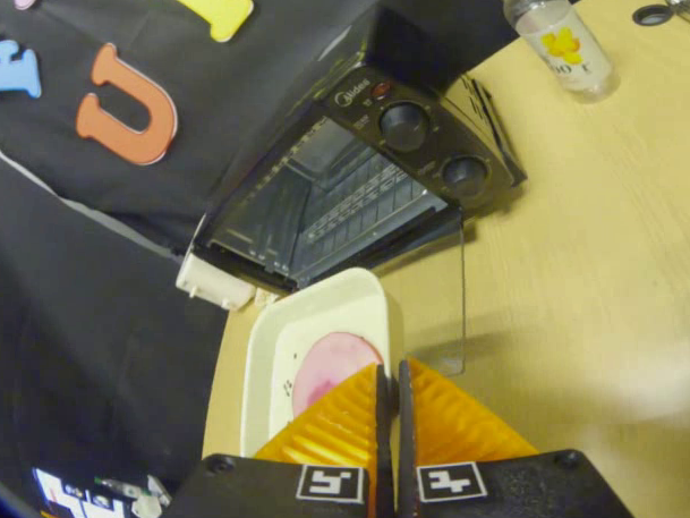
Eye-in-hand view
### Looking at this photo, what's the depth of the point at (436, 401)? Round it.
~0.11 m

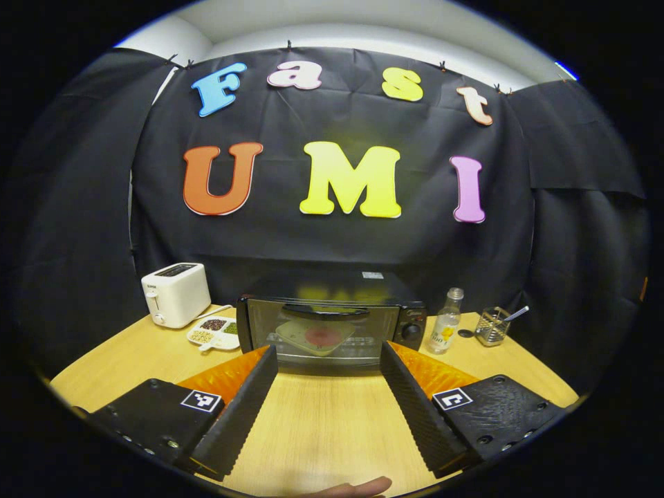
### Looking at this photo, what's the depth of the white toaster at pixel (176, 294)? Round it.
~0.44 m

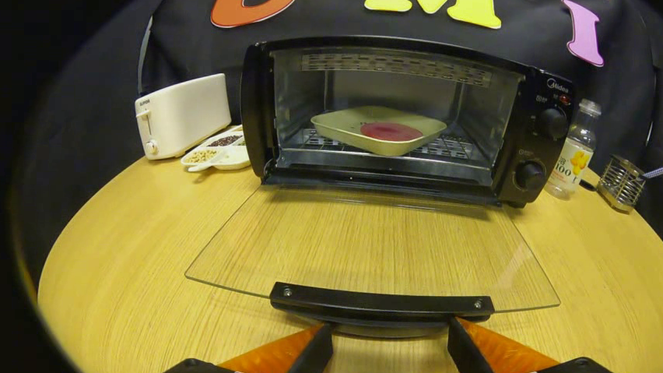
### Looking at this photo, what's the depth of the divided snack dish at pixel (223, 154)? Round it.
~0.38 m

